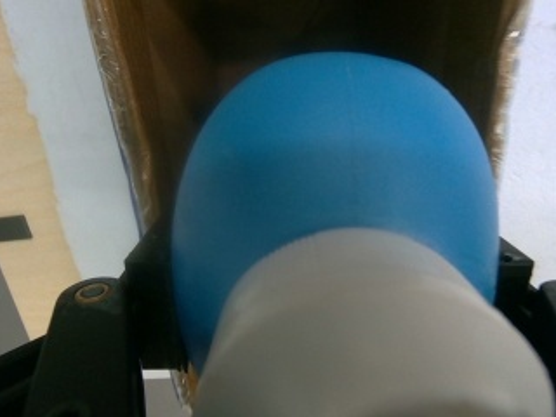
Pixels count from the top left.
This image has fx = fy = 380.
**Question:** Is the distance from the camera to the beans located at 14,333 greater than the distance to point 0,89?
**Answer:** not found

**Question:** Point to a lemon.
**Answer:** not in the image

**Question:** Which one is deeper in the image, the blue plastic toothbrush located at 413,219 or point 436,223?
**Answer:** blue plastic toothbrush not found

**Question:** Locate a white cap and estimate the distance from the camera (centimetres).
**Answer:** 370,339, 5 cm

